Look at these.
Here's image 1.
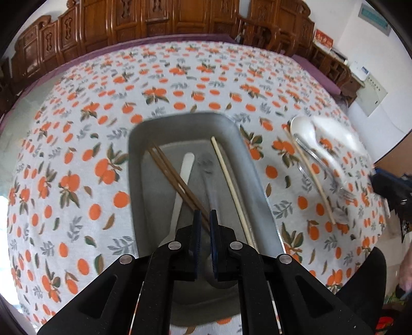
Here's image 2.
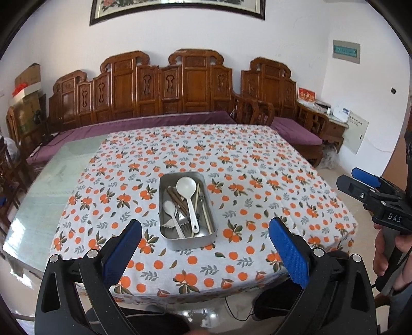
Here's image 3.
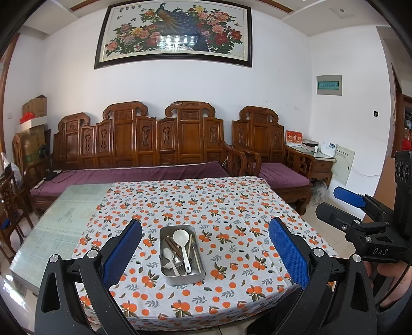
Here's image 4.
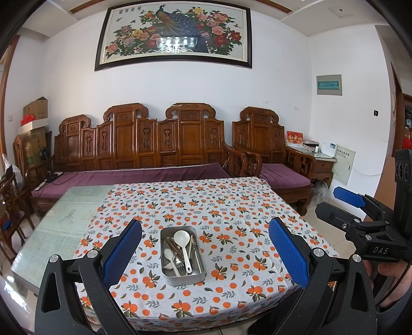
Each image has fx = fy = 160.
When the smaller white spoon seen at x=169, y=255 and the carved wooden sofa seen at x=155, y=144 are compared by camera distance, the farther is the carved wooden sofa.
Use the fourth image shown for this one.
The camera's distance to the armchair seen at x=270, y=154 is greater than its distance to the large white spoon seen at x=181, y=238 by 50.4in.
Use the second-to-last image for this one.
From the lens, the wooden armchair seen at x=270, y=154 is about 70.8in away.
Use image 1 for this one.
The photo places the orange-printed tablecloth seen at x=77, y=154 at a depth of 7.6in.
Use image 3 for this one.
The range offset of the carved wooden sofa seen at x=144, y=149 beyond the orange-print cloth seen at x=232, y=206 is 30.7in.
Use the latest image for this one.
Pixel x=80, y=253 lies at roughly 15.6in from the camera.
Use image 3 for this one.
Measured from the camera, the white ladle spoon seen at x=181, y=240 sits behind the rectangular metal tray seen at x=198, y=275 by 5.6in.
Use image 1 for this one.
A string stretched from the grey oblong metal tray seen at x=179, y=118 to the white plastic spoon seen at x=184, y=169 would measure 2.5in.
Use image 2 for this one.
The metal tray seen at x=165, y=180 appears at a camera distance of 17.6in.
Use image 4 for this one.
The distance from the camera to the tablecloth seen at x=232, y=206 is 30.2in.
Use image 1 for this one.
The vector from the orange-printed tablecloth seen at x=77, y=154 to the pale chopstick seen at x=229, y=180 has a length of 9.5in.
